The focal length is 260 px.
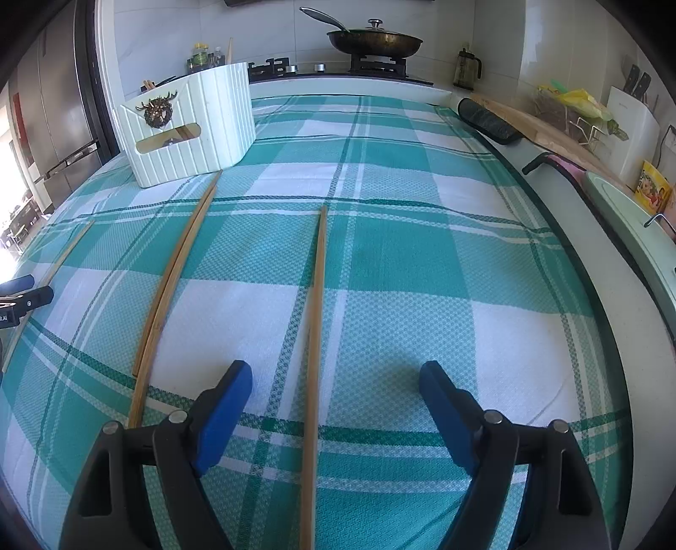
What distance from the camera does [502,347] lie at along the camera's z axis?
0.121m

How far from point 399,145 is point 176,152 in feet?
0.909

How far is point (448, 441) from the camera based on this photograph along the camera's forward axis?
72 mm

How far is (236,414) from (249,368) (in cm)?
2.6

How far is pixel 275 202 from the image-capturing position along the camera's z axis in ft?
0.677

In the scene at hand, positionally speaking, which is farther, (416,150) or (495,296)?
(416,150)

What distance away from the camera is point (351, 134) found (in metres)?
0.318

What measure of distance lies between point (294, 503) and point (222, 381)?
0.195 ft

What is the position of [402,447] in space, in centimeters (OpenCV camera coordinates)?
(3.0, 6.7, 9.5)

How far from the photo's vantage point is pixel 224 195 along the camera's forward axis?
0.724 feet

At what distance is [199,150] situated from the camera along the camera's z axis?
0.233 m

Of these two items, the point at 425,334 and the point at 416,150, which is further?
the point at 416,150

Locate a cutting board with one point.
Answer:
[549, 127]

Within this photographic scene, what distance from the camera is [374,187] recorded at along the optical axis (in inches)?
8.66

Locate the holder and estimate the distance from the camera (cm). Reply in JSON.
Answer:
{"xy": [190, 127], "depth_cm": 20.8}

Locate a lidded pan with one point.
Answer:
[375,39]

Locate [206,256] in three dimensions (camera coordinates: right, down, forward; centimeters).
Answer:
(-9.1, -2.6, 16.9)

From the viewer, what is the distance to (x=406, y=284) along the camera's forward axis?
14.9 cm

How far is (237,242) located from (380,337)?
12.1cm

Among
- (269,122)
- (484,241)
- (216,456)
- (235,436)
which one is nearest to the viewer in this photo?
(216,456)
